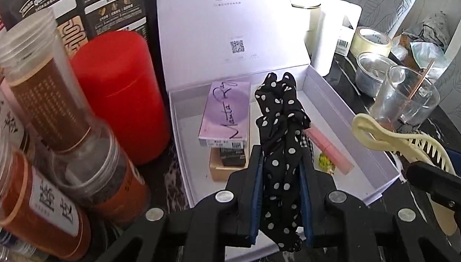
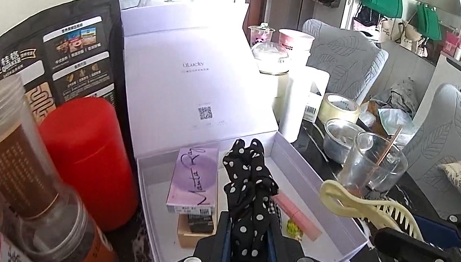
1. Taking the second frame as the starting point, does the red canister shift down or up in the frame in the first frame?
up
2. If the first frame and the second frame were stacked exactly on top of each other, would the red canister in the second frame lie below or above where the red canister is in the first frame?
below
